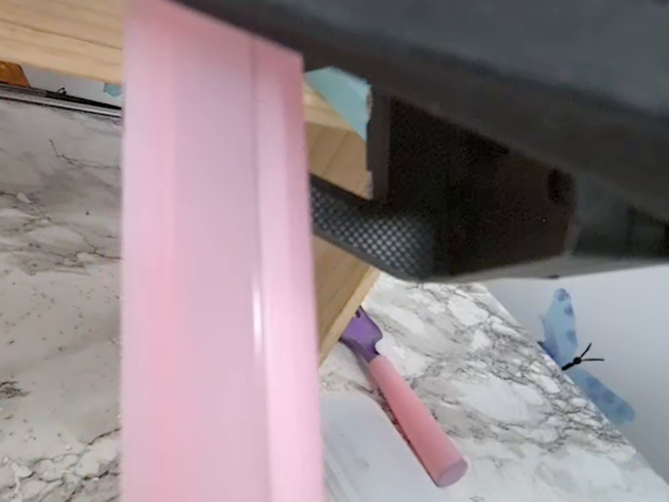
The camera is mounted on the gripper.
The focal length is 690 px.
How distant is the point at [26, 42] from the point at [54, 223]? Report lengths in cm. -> around 29.2 centimetres
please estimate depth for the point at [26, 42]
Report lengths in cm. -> around 23.5 centimetres
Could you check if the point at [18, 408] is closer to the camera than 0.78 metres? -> yep
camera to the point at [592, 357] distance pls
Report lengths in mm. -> around 816 millimetres
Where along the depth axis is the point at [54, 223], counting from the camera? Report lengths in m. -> around 0.503 metres
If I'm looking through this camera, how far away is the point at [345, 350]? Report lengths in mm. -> around 576 millimetres
